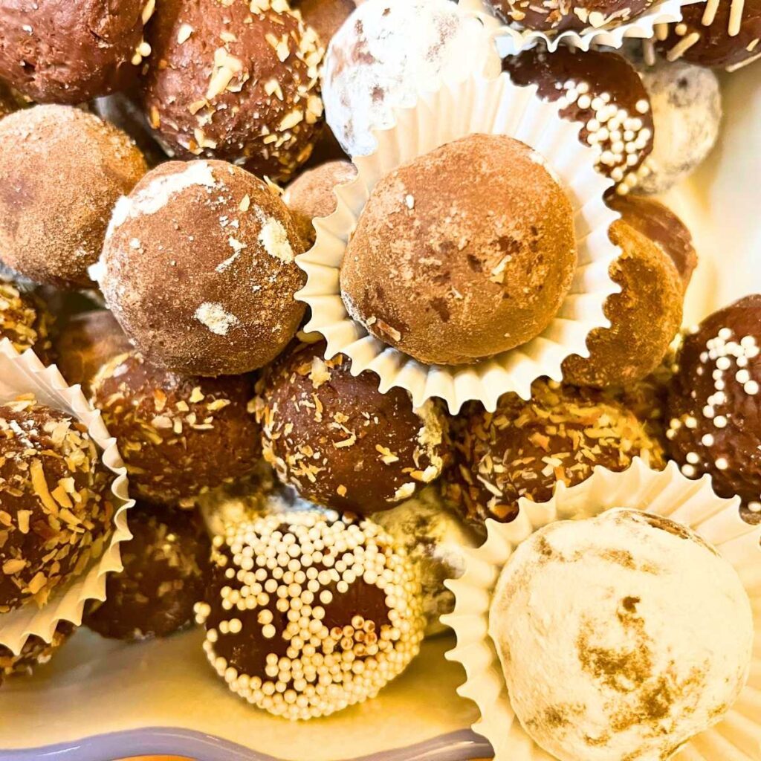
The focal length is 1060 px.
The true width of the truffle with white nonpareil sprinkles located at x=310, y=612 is 1.2 in.
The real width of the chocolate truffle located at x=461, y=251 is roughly 1.1 in.
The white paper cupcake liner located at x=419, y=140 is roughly 1.7 in across.
